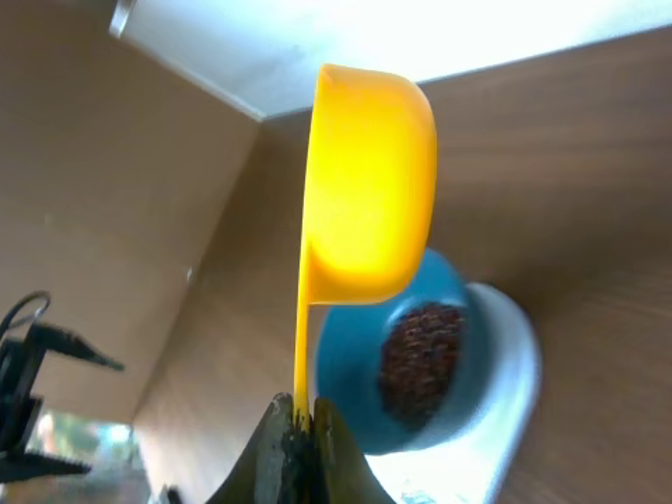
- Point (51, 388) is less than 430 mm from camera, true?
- no
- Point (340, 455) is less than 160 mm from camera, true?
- yes
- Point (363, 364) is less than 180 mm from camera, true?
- no
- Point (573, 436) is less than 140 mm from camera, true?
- no
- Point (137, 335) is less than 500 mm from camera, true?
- no
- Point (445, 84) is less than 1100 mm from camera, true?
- yes
